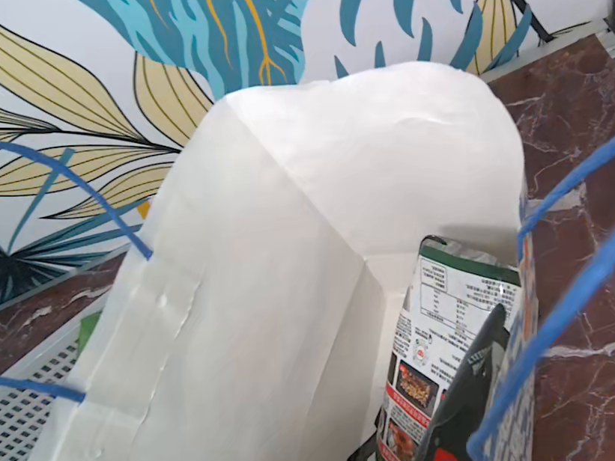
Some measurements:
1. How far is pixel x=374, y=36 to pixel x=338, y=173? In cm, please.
30.5
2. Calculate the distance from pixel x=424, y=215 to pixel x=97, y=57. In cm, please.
41.4
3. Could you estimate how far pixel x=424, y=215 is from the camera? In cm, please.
37.7
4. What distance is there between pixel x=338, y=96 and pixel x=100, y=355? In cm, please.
18.0
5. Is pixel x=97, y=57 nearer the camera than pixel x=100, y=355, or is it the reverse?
pixel x=100, y=355
